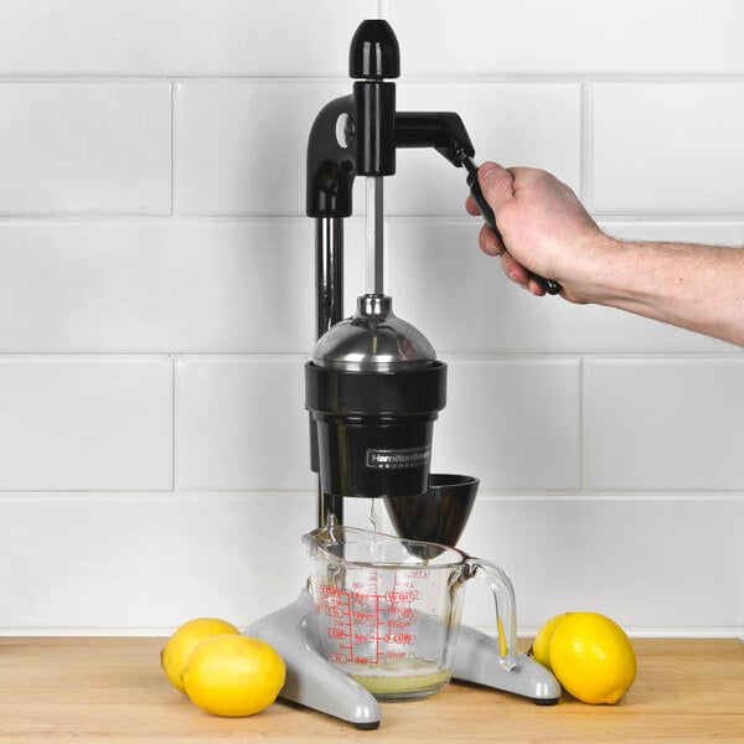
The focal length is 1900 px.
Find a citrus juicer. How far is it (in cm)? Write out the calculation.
Location: (380, 387)
Opposite edges: (360, 25), (380, 719)
Size in pixels = sqrt((380 - 360)^2 + (719 - 25)^2) = 694 px
True size: about 53.9 cm
Distance = focal length * true size / size in pixels = 1900 * 53.9 / 694 = 147.6 cm
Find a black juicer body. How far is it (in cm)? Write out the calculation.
Location: (368, 396)
Opposite edges: (339, 522), (372, 20)
Size in pixels = sqrt((372 - 339)^2 + (522 - 20)^2) = 503 px
True size: about 38.8 cm
Distance = focal length * true size / size in pixels = 1900 * 38.8 / 503 = 146.6 cm
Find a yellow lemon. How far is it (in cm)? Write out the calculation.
Location: (233, 675)
Opposite edges: (184, 677), (284, 672)
Size in pixels = sqrt((284 - 184)^2 + (677 - 672)^2) = 100 px
True size: about 7.7 cm
Distance = focal length * true size / size in pixels = 1900 * 7.7 / 100 = 146.3 cm
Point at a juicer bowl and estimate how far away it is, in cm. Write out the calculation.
Location: (435, 510)
Opposite edges: (394, 527), (476, 490)
Size in pixels = sqrt((476 - 394)^2 + (527 - 490)^2) = 90 px
True size: about 7.3 cm
Distance = focal length * true size / size in pixels = 1900 * 7.3 / 90 = 154.1 cm
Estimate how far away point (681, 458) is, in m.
1.744
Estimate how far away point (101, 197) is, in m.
1.723
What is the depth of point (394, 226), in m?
1.729
